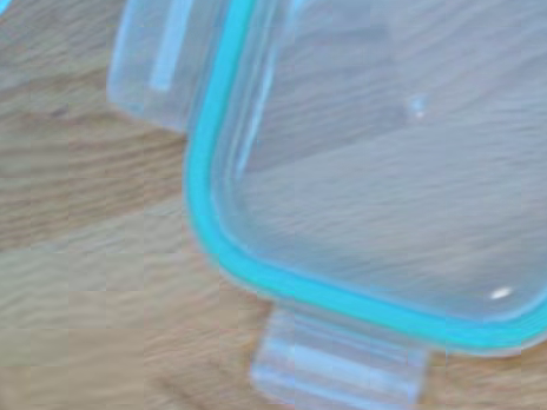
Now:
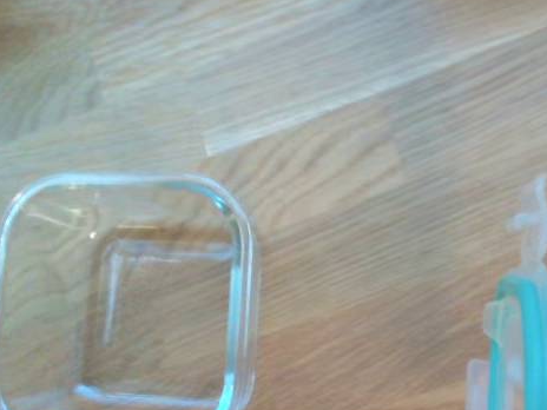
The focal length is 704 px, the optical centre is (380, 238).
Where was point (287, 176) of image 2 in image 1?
out of view
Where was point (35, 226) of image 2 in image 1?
out of view
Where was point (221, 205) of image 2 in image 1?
out of view
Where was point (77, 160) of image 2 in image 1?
out of view
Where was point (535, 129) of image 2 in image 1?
out of view
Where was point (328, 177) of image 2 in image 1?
out of view
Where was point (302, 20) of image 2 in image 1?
out of view
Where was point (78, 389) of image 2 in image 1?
out of view
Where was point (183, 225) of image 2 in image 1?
out of view
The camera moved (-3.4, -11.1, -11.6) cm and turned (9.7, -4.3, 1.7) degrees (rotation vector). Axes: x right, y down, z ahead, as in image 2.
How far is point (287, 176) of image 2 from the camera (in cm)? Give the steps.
Same point in image 1: out of view, so can't triangulate
Depth by eye ≈ 37.3 cm
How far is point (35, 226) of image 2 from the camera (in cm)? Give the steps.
Same point in image 1: out of view, so can't triangulate
Depth by eye ≈ 40.1 cm
